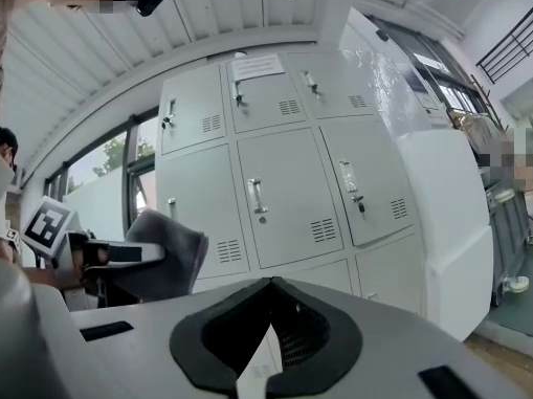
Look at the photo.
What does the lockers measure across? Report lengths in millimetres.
Something like 255 millimeters.
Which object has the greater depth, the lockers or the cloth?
The lockers sits farther back.
